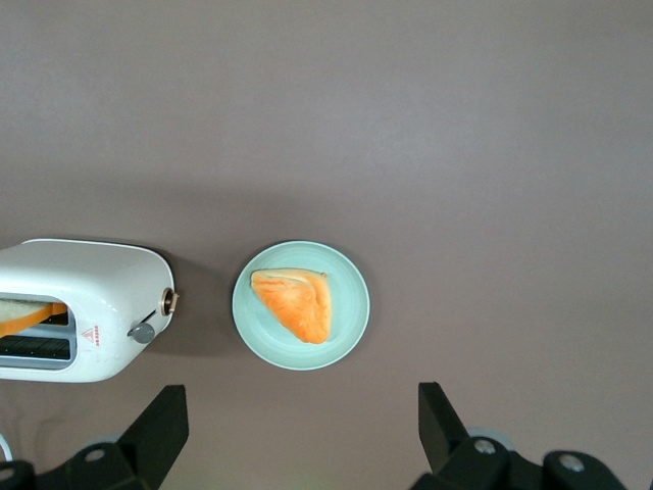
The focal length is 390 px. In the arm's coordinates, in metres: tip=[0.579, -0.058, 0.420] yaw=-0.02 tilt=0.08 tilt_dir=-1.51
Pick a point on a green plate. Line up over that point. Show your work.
Green plate: pixel (346, 306)
Going straight down, the gripper lands at: (323, 221)
Error right in the image ≈ 0.032 m
Error up in the image ≈ -0.127 m
Image right, in the arm's axes = (cos(yaw), sin(yaw)) = (cos(-0.02), sin(-0.02)) = (1.000, -0.020)
Image up, in the arm's axes = (-sin(yaw), cos(yaw)) = (0.020, 1.000)
Move = error right · image right + error up · image up = 0.032 · (1.000, -0.020) + (-0.127) · (0.020, 1.000) = (0.029, -0.128) m
Goal = tip + move = (0.579, -0.058) + (0.029, -0.128) = (0.608, -0.186) m
Length of the move = √(0.029² + (-0.128)²) = 0.131 m
Lined up before moving (within 0.02 m)? 0.131 ≥ 0.02, so no
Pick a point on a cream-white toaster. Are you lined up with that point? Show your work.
Cream-white toaster: pixel (88, 295)
Going straight down, the gripper lands at: (323, 221)
Error right in the image ≈ -0.253 m
Error up in the image ≈ -0.050 m
Image right, in the arm's axes = (cos(yaw), sin(yaw)) = (cos(-0.02), sin(-0.02)) = (1.000, -0.020)
Image up, in the arm's axes = (-sin(yaw), cos(yaw)) = (0.020, 1.000)
Move = error right · image right + error up · image up = -0.253 · (1.000, -0.020) + (-0.050) · (0.020, 1.000) = (-0.254, -0.045) m
Goal = tip + move = (0.579, -0.058) + (-0.254, -0.045) = (0.325, -0.103) m
Length of the move = √((-0.254)² + (-0.045)²) = 0.258 m
Lined up (within 0.02 m)? 0.258 ≥ 0.02, so no
